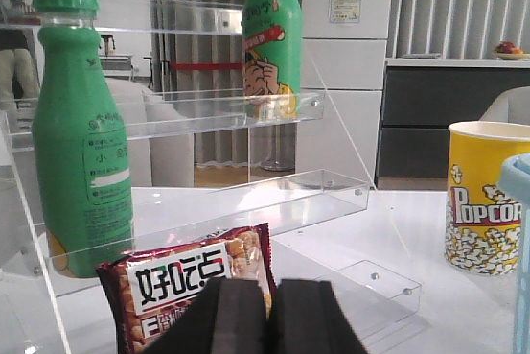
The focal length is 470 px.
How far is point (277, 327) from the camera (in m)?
0.093
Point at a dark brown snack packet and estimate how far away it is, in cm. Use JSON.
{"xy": [150, 285], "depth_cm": 33.6}
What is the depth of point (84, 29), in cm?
32.4
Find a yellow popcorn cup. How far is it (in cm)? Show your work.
Pixel: (483, 217)
Opposite edges: (491, 275), (504, 123)
Apparent size = sqrt((504 - 491)^2 + (275 - 123)^2) = 153 px
Physical size: about 19.6 cm
Distance from the camera = focal length * physical size / apparent size = 470 * 19.6 / 153 = 60.2 cm
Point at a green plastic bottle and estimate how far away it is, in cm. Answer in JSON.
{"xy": [79, 126], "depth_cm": 32.9}
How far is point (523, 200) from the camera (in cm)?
32.8
